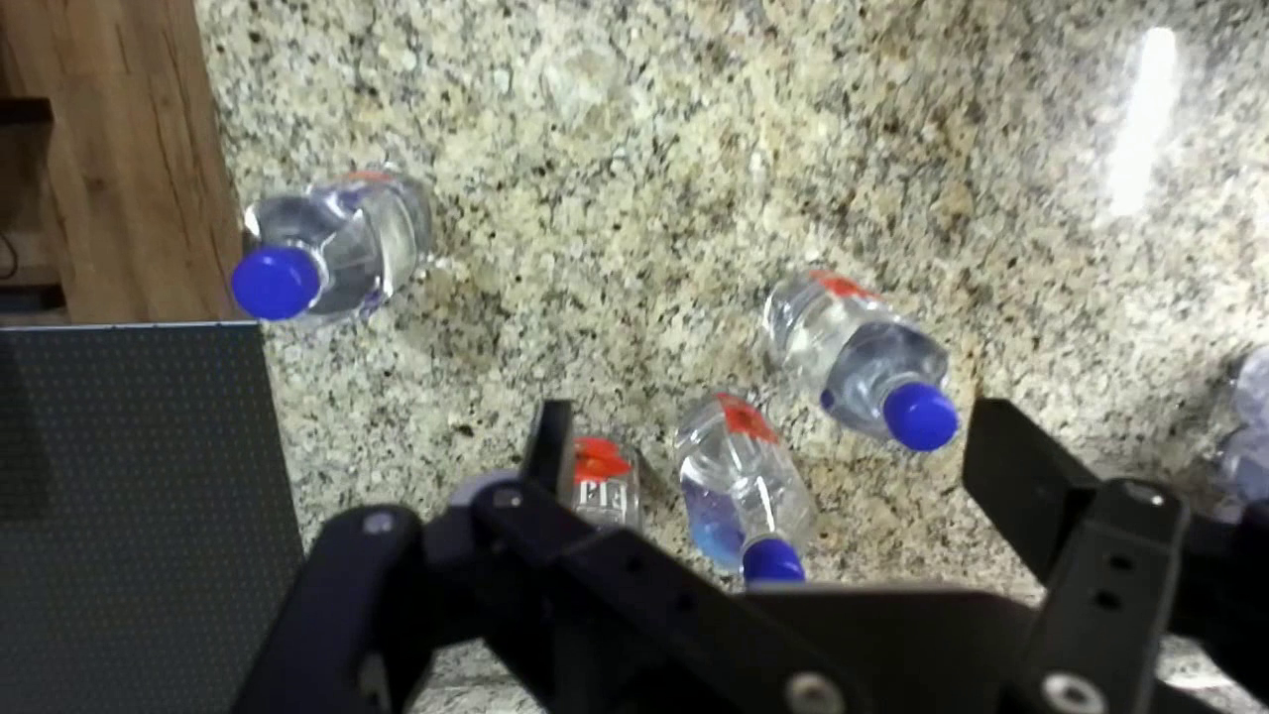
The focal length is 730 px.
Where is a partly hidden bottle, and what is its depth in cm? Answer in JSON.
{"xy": [607, 496], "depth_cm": 44.2}
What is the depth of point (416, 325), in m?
0.50
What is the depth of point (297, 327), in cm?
49.2
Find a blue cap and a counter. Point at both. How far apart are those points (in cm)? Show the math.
Blue cap: pixel (920, 417), depth ≈ 33.7 cm
Counter: pixel (615, 149), depth ≈ 46.3 cm
Gap across the image ≈ 21.7 cm
Depth gap = 46.3 − 33.7 = 12.6 cm
Distance = √(gap across the image² + depth gap²) = √(21.7² + 12.6²) = 25.1 cm
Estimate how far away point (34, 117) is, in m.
1.21
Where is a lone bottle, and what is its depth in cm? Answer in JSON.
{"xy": [343, 233], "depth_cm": 33.2}
